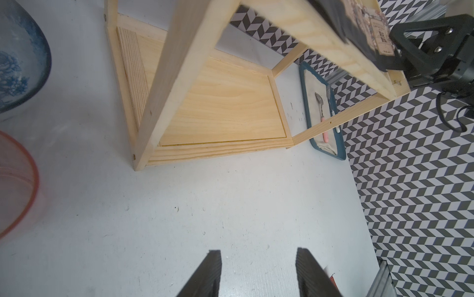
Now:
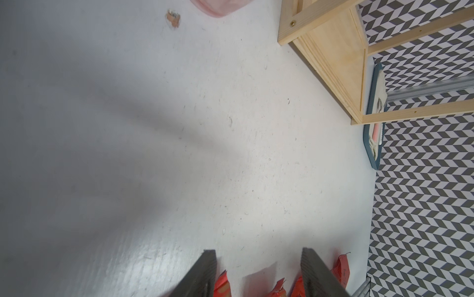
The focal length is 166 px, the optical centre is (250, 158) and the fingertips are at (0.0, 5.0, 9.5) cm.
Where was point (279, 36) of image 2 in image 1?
[133, 166]
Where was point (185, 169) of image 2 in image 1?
out of view
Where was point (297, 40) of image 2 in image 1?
[150, 162]
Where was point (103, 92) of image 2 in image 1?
out of view
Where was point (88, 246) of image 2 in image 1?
out of view
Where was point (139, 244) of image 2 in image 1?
out of view
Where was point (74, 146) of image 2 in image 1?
out of view
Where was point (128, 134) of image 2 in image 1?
out of view
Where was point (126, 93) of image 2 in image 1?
out of view
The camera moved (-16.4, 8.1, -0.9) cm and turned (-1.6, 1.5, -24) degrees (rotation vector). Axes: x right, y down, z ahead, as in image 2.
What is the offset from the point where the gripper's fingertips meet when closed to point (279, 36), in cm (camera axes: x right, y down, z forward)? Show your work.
Same point in image 1: (133, 166)
Lens distortion: small
Without the rotation = (133, 166) rotated by (1.6, -1.5, 24) degrees = (134, 111)
Parallax in x = 134 − 279 = -145 px
Pixels from centre = 134 − 250 = -116 px
Depth = (focal length × move right − pixels from centre × move ahead) / parallax = (166 × (-16.4) − (-116) × (-0.9)) / (-145) = (-2722.4 − 104.4) / (-145) = -2826.8 / (-145) = 19.5 cm
Right of the camera ≈ 3.4 cm
Down from the camera ≈ -13.5 cm
Offset = (right, down, depth) − fingertips = (3.4, -13.5, 19.5) − (0.0, 5.0, 9.5) = (3.4, -18.5, 10.0) cm
Would the fingertips close on that exact spot? no
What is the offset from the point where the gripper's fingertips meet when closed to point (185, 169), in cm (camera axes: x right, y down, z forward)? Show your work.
Same point in image 1: out of view, so can't triangulate
Estimated depth ≈ 12.6 cm
Right of the camera ≈ -5.0 cm
Down from the camera ≈ 0.7 cm
Offset = (right, down, depth) − fingertips = (-5.0, 0.7, 12.6) − (0.0, 5.0, 9.5) = (-5.0, -4.3, 3.1) cm
Would the fingertips close on that exact spot? no
